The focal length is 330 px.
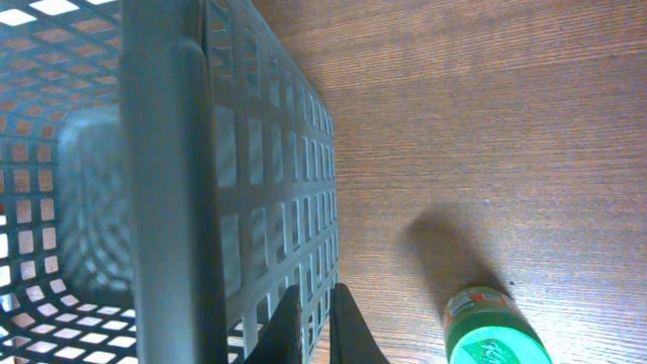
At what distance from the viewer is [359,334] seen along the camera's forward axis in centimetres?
6.6

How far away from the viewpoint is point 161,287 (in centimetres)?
6.8

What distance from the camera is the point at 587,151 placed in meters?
0.271

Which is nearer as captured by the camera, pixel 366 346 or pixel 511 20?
pixel 366 346

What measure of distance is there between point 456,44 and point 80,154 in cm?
44.0

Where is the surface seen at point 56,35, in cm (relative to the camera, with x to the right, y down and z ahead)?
(-20.4, -11.2, 25.1)

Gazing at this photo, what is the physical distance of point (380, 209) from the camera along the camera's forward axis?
0.324 meters

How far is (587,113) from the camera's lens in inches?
10.66

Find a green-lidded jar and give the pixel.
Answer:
(489, 329)

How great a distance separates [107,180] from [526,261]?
45.4 centimetres

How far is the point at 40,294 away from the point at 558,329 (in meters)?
0.548

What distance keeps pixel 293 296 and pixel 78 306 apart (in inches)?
17.65

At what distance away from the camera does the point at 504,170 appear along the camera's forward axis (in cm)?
29.0

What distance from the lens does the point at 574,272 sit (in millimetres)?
276

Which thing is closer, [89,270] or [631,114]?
[631,114]

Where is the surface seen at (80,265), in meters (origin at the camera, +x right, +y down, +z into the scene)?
(-0.302, 0.106, 0.408)

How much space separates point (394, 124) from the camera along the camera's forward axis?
31.8 centimetres
